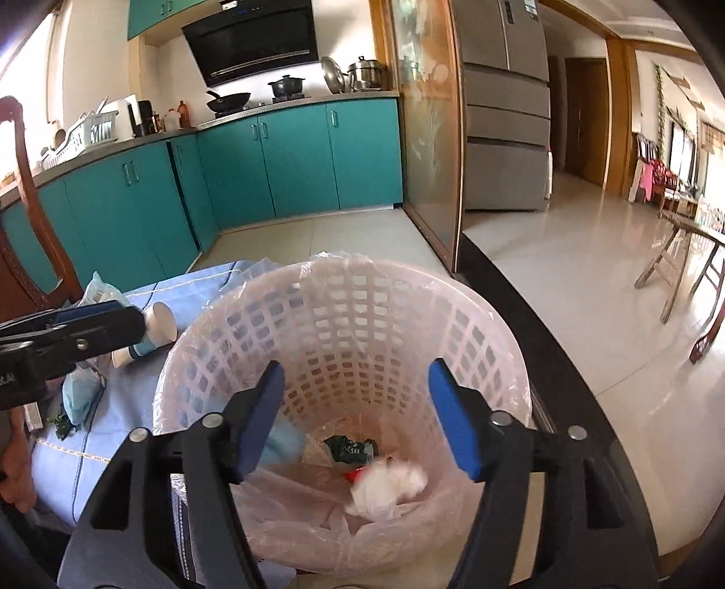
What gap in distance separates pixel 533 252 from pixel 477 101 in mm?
941

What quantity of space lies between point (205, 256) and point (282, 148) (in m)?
0.80

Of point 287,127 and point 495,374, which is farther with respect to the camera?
point 287,127

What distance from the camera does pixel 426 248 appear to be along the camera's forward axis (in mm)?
1348

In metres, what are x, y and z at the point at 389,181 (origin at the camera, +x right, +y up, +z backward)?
(0.196, 0.724, -1.689)

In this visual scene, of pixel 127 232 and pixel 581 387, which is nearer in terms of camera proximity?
pixel 581 387

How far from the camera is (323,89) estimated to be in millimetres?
1630

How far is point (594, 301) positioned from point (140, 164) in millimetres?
2109

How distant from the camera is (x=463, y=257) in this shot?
122.0 centimetres

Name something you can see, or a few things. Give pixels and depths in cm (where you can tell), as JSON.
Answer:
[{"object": "light blue packet", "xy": [79, 394]}, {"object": "dark green wrapper", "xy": [347, 446]}, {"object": "pink lattice wastebasket", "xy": [345, 326], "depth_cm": 31.9}, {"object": "red scrap", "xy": [352, 475]}, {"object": "white crumpled tissue wad", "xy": [390, 490]}, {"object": "paper cup", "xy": [152, 331], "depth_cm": 24.9}]

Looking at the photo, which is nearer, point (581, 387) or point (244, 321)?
point (244, 321)

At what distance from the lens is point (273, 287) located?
275 millimetres

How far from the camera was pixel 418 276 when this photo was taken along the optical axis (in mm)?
271

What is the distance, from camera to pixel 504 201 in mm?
1652

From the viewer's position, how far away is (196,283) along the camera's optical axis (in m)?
0.39

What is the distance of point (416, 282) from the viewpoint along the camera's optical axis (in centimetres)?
27.5

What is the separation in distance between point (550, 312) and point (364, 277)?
968 millimetres

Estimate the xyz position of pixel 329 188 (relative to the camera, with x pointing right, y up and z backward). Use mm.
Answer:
(-192, 667, -1675)
